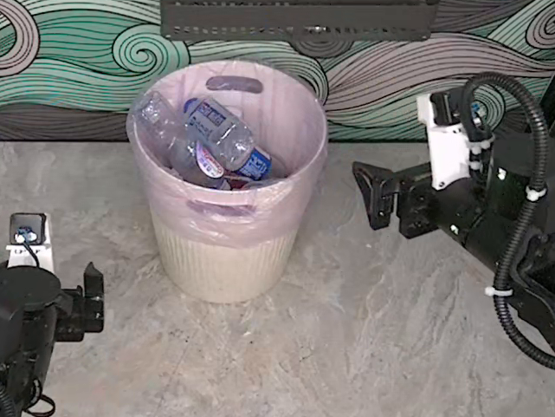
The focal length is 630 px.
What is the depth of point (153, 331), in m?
0.98
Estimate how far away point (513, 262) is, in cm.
49.6
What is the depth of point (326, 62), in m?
1.14
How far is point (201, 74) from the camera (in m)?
0.93
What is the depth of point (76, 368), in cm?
94.1
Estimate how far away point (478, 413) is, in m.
0.89
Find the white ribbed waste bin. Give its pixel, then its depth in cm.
(201, 267), 92.6 cm
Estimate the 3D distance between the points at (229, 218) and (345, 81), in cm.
51.8
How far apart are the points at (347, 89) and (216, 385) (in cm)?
60.3
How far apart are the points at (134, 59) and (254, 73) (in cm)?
29.3
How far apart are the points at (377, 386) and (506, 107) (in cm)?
63.3
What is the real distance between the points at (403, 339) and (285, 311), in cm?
18.5
